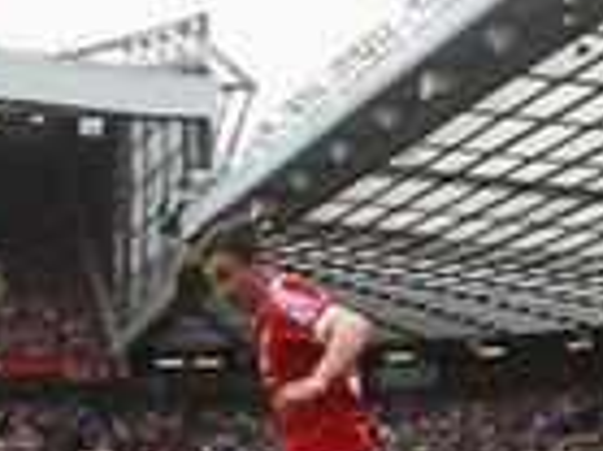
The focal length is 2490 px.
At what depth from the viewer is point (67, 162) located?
7636cm

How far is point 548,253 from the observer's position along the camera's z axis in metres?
60.0

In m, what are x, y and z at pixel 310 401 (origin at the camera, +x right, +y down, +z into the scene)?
(0.04, 0.71, 10.00)

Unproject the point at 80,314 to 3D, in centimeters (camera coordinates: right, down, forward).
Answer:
(-643, 260, 7308)

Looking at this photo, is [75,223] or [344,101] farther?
[75,223]

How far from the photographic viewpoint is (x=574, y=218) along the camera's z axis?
55553mm

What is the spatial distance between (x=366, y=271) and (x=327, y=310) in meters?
53.0

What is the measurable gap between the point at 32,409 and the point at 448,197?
22389mm

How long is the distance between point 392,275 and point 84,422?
12.7 meters

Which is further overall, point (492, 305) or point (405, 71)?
point (492, 305)

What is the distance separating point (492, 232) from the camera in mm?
57659

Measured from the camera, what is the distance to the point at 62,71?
204ft

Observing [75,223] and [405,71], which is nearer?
[405,71]

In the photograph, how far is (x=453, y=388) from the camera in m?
76.7

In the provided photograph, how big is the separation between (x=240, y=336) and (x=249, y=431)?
2.83 m

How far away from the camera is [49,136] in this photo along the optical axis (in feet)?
244

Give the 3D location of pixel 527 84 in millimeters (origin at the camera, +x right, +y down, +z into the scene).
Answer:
(3973, -2482, 43747)

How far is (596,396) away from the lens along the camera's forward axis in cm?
7368

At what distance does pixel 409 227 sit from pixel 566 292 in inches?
383

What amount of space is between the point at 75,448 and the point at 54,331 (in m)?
3.57

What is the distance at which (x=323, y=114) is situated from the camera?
157 feet
